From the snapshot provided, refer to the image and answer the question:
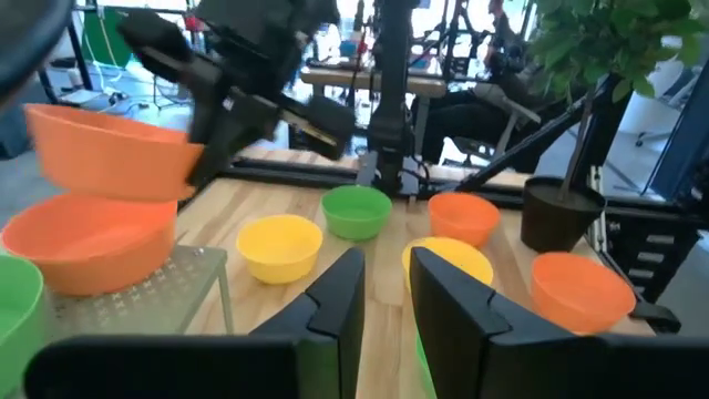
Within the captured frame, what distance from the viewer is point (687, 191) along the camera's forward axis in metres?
0.716

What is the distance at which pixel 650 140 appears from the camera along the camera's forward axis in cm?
410.6

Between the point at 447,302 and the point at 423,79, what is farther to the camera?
the point at 423,79

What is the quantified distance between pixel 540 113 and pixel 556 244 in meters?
1.905

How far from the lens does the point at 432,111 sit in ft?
7.992

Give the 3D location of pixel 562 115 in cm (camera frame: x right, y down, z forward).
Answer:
(36.1, -15.4, 62.6)

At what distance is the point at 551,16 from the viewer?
0.433 metres

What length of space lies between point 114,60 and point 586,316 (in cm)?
536.7

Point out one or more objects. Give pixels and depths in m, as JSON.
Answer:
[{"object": "matching bowl", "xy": [82, 241], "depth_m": 0.308}]

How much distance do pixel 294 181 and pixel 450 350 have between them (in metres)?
0.705

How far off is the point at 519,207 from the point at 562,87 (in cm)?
28.7

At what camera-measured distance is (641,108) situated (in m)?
4.074

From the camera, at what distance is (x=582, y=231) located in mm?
555

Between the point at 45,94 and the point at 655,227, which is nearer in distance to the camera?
the point at 655,227

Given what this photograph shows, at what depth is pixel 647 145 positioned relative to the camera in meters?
3.976

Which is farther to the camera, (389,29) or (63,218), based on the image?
(389,29)

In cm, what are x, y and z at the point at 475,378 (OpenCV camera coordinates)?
(2.1, 3.1, 6.3)

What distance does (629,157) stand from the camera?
11.842ft
